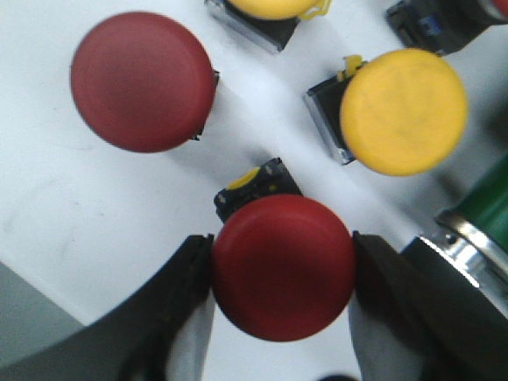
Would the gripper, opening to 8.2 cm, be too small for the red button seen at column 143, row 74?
No
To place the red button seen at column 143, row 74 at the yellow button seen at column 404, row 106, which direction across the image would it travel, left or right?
Right
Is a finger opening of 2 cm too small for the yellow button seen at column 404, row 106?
Yes
